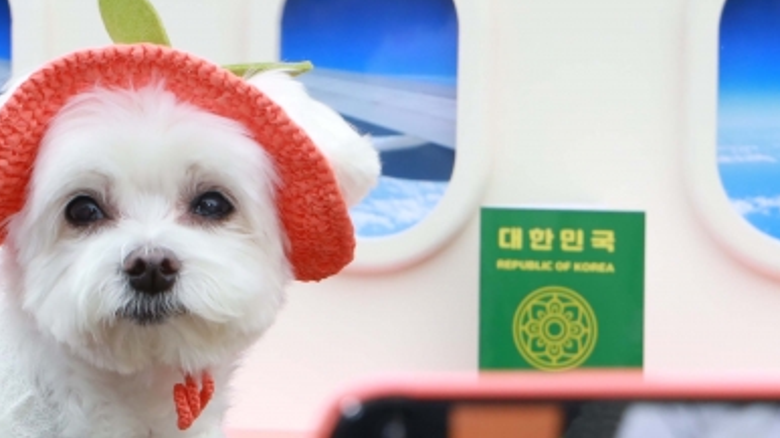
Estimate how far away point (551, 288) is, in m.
2.746
